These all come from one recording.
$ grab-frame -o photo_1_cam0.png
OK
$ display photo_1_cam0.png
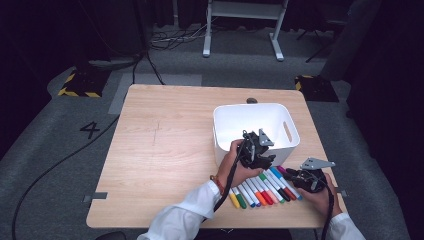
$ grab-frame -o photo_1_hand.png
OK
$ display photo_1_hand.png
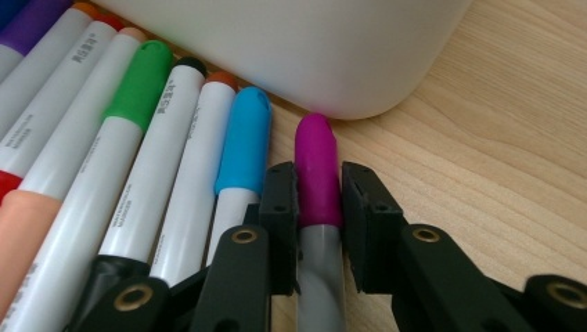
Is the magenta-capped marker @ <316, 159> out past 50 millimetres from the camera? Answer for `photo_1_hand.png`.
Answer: yes
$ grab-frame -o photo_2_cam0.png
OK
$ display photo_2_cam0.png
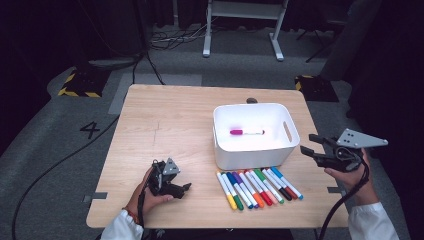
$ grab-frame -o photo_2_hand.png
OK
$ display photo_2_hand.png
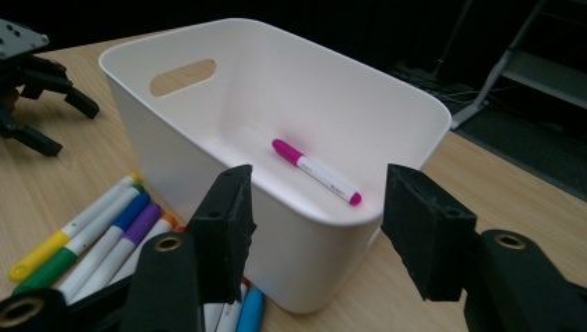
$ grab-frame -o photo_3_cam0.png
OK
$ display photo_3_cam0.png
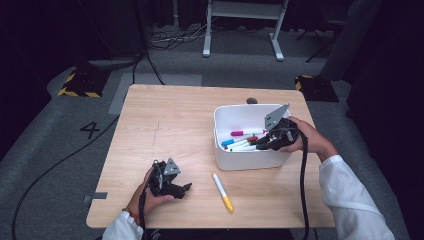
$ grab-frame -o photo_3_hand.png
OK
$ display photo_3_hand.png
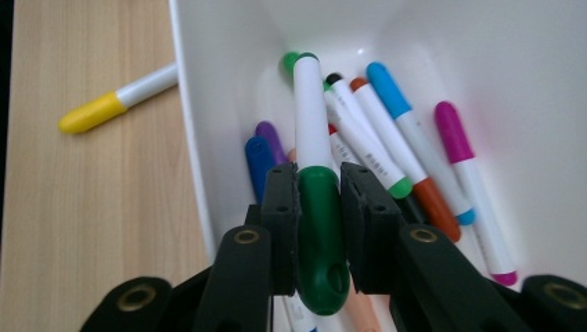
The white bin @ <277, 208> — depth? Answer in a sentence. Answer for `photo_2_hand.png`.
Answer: Measured from the camera, the white bin @ <277, 208> is 160 millimetres away.
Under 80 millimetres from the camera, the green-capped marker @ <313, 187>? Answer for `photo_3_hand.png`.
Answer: no
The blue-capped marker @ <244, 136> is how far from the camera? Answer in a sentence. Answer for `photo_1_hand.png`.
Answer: The blue-capped marker @ <244, 136> sits 113 millimetres from the camera.
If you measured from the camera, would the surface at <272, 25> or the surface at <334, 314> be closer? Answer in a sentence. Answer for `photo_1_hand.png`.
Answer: Of the surface at <272, 25> and the surface at <334, 314>, the shallower in depth is the surface at <334, 314>.
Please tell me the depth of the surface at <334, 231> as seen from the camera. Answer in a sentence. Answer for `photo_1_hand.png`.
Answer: The range from the camera to the surface at <334, 231> is 81 millimetres.
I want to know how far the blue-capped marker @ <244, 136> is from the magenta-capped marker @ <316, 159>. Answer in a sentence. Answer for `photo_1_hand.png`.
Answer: Between the blue-capped marker @ <244, 136> and the magenta-capped marker @ <316, 159>, the distance is 34 millimetres.
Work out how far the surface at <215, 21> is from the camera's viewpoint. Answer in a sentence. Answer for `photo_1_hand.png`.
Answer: The depth of the surface at <215, 21> is 114 millimetres.
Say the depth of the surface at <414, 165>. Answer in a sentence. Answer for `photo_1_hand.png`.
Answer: The distance between the lens and the surface at <414, 165> is 124 millimetres.
